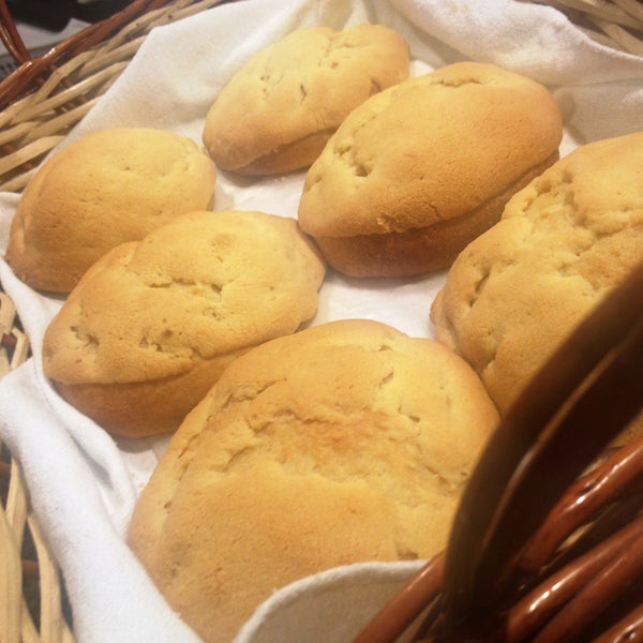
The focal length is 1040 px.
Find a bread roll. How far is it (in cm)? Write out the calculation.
Position in the image: (309, 467)
Opposite edges: (148, 567), (469, 368)
Span in the image = √((469 - 148)² + (567 - 368)²) = 378 px
Physical span ≈ 10.7 cm
Distance from the camera = focal length · physical span / span in the image = 1040 · 10.7 / 378 = 29.4 cm
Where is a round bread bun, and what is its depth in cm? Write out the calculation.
Position in the image: (178, 316)
Opposite edges: (58, 389), (304, 237)
Span in the image = √((304 - 58)² + (389 - 237)²) = 289 px
Physical span ≈ 9.8 cm
Distance from the camera = focal length · physical span / span in the image = 1040 · 9.8 / 289 = 35.3 cm
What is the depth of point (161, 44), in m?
0.444
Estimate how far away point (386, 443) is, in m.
0.291
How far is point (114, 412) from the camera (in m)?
0.345
